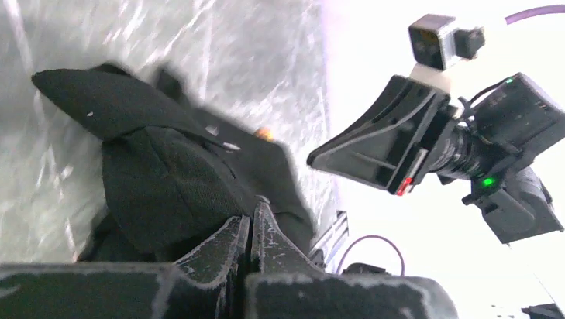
Q: Please report the distance between the lens and pixel 309,42.
a: 132.6 centimeters
b: 67.7 centimeters
c: 259.4 centimeters
d: 507.6 centimeters
A: b
Q: Give an estimate of the distance between pixel 432,185 and pixel 309,42.
a: 40.9 centimeters
b: 99.2 centimeters
c: 63.7 centimeters
d: 26.3 centimeters
A: a
Q: How far away from the viewer does pixel 346,58 sit?
a: 21.5 centimeters
b: 33.1 centimeters
c: 77.9 centimeters
d: 50.7 centimeters
A: c
Q: Pixel 101,225 and pixel 542,113: distance?
a: 5.0 centimeters
b: 19.8 centimeters
c: 9.9 centimeters
d: 39.6 centimeters
A: d
